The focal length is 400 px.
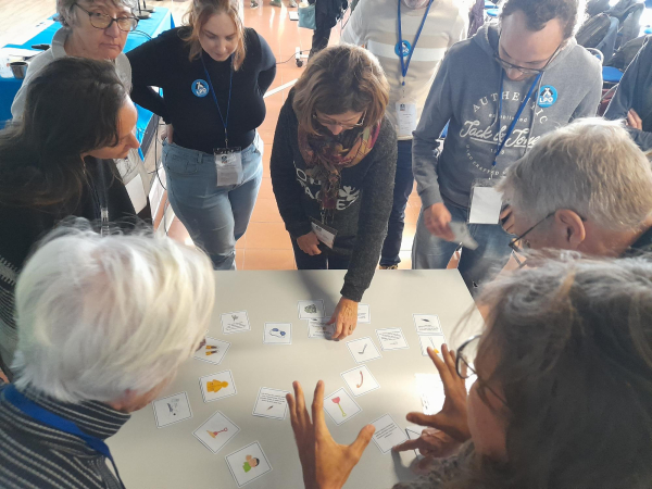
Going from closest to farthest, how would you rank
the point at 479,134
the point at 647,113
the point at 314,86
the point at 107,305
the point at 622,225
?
the point at 107,305 < the point at 622,225 < the point at 314,86 < the point at 479,134 < the point at 647,113

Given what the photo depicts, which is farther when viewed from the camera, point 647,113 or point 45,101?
point 647,113

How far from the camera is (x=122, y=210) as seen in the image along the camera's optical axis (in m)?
1.56

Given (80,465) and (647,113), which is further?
(647,113)

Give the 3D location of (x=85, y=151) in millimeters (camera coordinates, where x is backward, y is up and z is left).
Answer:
(-1239, 286, 740)

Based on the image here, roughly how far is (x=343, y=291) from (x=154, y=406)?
0.73m

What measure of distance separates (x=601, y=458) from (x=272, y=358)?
3.40 ft

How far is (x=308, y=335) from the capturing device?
1.47 meters

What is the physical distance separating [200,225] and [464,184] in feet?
4.50

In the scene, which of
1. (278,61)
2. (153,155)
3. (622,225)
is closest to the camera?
(622,225)

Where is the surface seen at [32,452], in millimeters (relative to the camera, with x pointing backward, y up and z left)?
(-709, -366, 517)

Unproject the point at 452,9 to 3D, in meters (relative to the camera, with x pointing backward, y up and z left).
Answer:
(-2.17, 1.27, -0.68)

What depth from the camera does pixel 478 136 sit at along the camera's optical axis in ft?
5.87

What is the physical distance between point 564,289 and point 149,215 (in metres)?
1.80

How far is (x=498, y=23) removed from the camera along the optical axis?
5.53ft

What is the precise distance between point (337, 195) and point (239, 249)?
1.86 m

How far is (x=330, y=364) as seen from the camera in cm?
137

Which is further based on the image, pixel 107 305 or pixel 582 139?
pixel 582 139

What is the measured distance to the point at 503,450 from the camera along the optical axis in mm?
636

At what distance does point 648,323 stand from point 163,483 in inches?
44.2

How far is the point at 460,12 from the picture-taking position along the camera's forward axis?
2.18 metres

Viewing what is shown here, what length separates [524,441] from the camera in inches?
21.9

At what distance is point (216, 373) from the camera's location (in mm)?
1319
